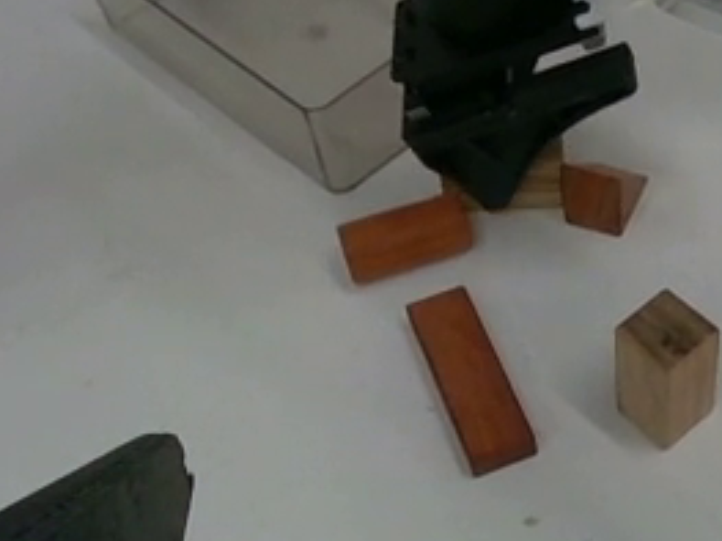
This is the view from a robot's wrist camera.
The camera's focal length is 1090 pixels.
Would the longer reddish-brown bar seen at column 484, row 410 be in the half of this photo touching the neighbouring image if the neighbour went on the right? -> yes
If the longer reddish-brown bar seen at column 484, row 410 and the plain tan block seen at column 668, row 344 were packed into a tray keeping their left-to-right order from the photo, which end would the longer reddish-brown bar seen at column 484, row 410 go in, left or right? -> left
